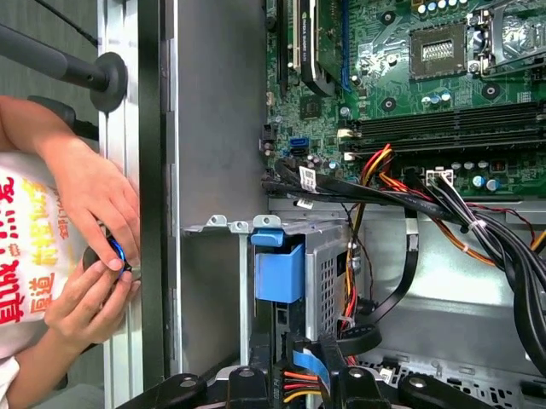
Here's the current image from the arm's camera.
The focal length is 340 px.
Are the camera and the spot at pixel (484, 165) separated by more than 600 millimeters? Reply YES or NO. NO
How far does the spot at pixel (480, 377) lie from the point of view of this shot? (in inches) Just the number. 10.7
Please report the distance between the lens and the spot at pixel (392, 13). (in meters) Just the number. 0.285
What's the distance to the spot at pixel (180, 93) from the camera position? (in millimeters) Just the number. 212
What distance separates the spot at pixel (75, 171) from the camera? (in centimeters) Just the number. 43.5
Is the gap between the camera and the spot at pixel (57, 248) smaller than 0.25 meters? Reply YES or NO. NO
